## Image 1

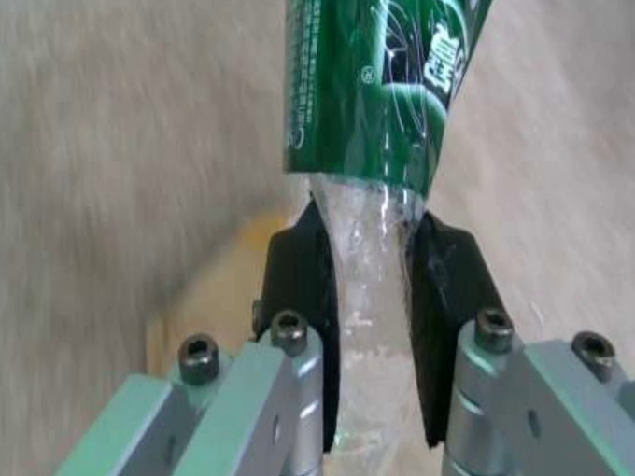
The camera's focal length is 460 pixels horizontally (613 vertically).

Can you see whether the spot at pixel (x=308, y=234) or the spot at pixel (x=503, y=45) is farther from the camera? The spot at pixel (x=503, y=45)
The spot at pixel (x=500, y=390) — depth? 3.3 inches
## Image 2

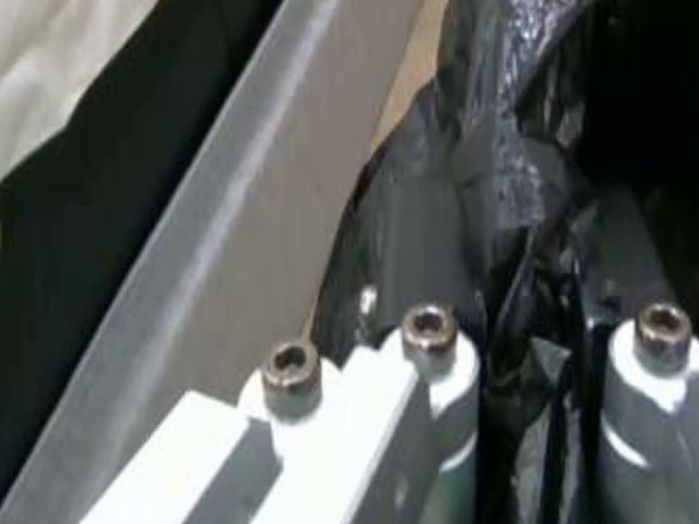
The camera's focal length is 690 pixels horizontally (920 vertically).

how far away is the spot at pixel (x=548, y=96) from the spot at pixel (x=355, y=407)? 2.1 inches
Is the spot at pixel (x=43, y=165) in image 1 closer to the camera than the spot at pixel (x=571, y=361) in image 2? No
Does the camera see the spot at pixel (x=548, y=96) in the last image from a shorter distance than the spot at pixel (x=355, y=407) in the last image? No
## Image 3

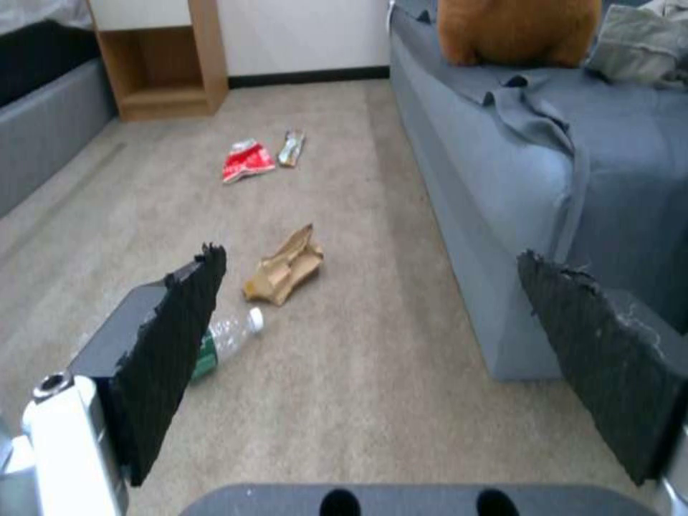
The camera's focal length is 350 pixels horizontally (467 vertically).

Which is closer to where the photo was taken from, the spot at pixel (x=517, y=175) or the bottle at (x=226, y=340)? The spot at pixel (x=517, y=175)
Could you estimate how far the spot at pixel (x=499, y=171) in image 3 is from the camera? 18.1 inches
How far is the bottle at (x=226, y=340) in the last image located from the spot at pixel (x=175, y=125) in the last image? 43.2 inches
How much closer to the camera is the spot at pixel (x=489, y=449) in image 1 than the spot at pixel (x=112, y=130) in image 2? 14.2 inches
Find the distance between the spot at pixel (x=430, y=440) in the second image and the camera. 3.6 inches
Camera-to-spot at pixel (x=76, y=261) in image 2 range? 17.2 inches
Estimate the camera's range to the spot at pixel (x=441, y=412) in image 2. 3.6 inches
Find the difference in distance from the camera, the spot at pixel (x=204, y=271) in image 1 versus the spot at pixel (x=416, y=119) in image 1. 5.3 inches
